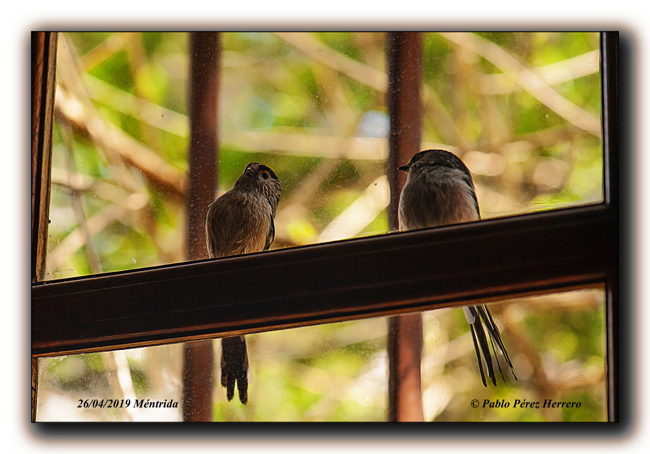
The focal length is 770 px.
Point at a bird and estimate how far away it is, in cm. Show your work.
Pixel: (242, 236)
Edge pixels: (228, 400), (252, 162)
Apparent size = √((252 − 228)² + (400 − 162)²) = 239 px
Real size ≈ 13.8 cm
Depth = focal length × real size ÷ apparent size = 770 × 13.8 ÷ 239 = 44.5 cm
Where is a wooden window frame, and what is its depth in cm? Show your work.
Pixel: (331, 268)
Edge pixels: (31, 286), (618, 250)
Apparent size = √((618 − 31)² + (286 − 250)²) = 588 px
Real size ≈ 31.9 cm
Depth = focal length × real size ÷ apparent size = 770 × 31.9 ÷ 588 = 41.8 cm
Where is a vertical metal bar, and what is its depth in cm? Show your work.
Pixel: (399, 155)
Edge pixels: (399, 32), (402, 418)
Apparent size = √((402 − 399)² + (418 − 32)²) = 386 px
Real size ≈ 22.2 cm
Depth = focal length × real size ÷ apparent size = 770 × 22.2 ÷ 386 = 44.3 cm
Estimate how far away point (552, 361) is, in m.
0.423
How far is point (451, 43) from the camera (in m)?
0.442
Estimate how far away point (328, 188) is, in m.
0.446
